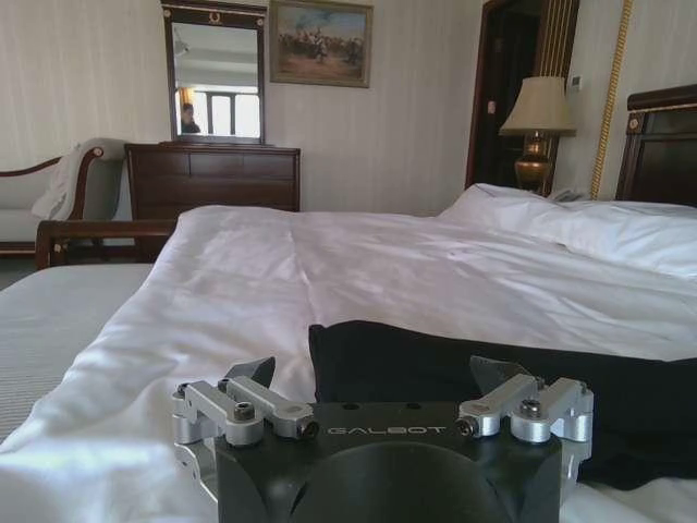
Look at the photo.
> The spot at pixel (78, 147) — depth?
2.59 m
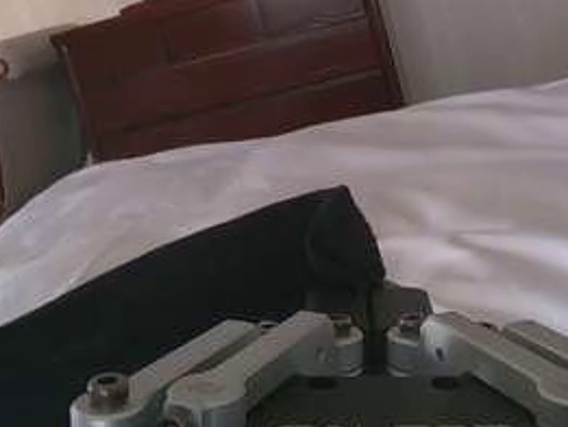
> The spot at pixel (505, 147) — depth?
1.02 m
